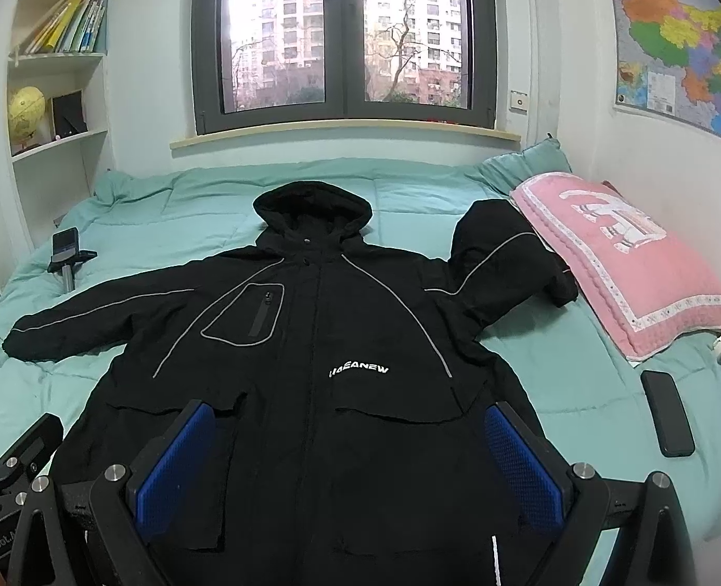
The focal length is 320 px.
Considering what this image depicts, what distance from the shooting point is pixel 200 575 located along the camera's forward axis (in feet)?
0.371

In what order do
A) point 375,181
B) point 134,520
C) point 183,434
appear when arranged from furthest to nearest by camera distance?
1. point 375,181
2. point 183,434
3. point 134,520

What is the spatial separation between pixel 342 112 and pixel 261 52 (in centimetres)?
41.6

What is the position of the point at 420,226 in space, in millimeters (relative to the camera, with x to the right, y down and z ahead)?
(105, -118, 553)

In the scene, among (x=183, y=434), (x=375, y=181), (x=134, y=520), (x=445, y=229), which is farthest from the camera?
(x=375, y=181)

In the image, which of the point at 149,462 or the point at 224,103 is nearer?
the point at 149,462

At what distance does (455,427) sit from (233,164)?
1.073 metres

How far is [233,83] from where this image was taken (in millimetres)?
951

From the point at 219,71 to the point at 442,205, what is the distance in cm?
98.6

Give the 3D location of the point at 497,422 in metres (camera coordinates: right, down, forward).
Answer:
(0.047, 0.042, 0.095)

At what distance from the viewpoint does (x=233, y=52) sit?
89.5 centimetres

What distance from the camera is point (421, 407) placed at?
22.4 centimetres

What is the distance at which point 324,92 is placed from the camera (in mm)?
988

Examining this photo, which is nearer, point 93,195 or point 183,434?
point 183,434

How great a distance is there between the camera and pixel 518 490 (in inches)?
2.83

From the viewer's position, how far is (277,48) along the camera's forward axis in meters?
0.914

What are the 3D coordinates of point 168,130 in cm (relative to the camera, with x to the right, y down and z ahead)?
(-71.0, -62.9, 94.0)

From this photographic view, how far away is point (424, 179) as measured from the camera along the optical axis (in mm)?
739

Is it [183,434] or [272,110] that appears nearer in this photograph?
[183,434]

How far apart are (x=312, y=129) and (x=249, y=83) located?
0.346 meters

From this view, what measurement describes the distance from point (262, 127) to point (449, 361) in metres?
1.013

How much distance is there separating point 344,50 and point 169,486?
4.168 ft

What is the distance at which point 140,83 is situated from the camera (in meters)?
0.822
